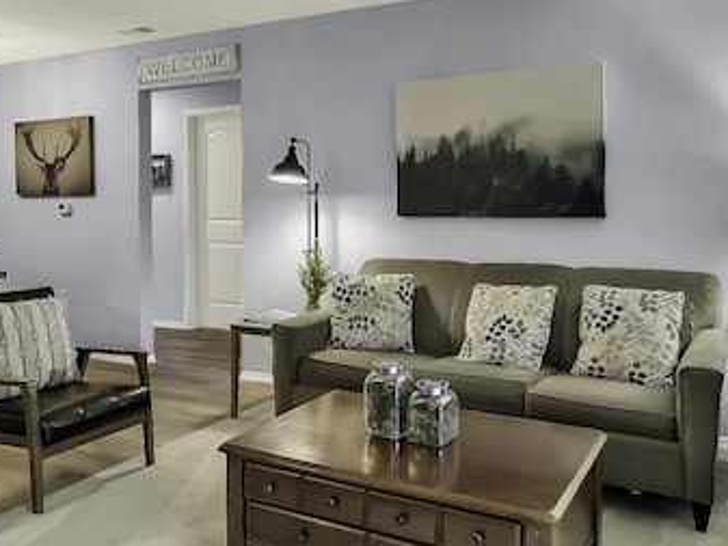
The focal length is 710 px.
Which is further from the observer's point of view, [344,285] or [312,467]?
[344,285]

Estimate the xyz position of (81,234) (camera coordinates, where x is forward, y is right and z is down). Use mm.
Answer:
(6056, -2332, -342)

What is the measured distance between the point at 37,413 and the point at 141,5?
2620mm

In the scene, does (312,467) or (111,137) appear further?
(111,137)

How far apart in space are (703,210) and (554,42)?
122cm

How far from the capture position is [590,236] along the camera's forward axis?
3800mm

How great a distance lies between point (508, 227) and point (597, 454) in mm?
1865

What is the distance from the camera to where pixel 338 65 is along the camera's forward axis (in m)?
4.56

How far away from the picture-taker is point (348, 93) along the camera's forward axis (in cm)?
453

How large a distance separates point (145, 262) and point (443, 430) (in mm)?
3899

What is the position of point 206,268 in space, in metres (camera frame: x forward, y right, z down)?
(7.14, -1.54, -0.06)

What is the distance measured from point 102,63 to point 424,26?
2.90 meters

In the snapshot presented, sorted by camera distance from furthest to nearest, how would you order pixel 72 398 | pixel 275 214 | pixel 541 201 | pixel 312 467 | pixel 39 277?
1. pixel 39 277
2. pixel 275 214
3. pixel 541 201
4. pixel 72 398
5. pixel 312 467

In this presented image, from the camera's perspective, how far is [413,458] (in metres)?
2.39

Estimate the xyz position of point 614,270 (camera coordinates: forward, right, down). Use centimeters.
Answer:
(357, 130, -2)

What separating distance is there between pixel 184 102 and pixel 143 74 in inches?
54.1

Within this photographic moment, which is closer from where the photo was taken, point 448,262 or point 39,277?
point 448,262

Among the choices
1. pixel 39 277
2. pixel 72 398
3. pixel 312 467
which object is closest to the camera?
pixel 312 467

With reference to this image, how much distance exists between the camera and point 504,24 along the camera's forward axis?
3.93 m

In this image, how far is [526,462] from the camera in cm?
231

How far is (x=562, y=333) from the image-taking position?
140 inches

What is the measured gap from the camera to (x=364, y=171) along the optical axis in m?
4.54

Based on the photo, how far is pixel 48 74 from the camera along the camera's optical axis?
6060 mm
